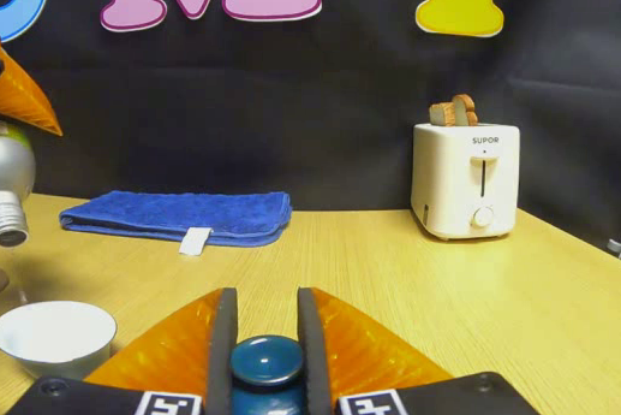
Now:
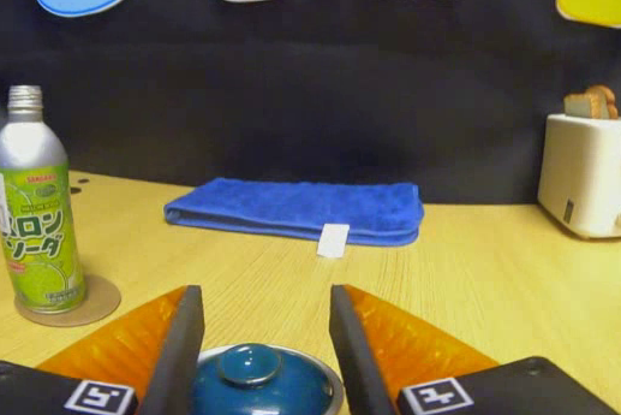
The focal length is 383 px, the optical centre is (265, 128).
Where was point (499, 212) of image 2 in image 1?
[368, 216]
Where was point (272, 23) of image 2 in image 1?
[150, 49]
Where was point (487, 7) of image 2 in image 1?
[346, 26]
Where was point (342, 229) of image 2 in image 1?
[204, 231]
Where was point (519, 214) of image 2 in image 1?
[387, 218]
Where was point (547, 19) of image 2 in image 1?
[406, 34]
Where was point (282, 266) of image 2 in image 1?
[149, 265]
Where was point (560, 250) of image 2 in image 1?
[416, 251]
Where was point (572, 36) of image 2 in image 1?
[434, 48]
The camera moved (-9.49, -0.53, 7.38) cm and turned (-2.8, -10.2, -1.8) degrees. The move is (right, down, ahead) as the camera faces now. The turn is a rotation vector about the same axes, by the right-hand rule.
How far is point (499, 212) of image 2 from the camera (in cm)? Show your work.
In image 1: (368, 216)
Lens distortion: too large to triangulate
Depth ≈ 54.1 cm
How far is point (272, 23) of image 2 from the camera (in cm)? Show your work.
In image 1: (150, 49)
Lens distortion: too large to triangulate
Depth ≈ 59.8 cm
